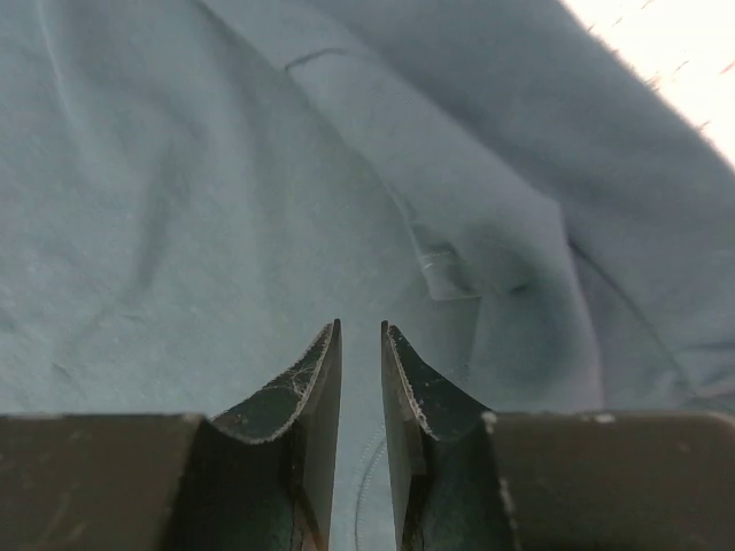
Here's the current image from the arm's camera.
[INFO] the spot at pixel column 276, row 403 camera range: 3.3 in
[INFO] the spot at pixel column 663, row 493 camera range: 1.2 in
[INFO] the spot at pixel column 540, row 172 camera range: 7.0 in
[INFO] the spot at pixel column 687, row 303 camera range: 7.3 in
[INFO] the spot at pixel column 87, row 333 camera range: 8.1 in
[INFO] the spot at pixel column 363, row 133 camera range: 6.7 in
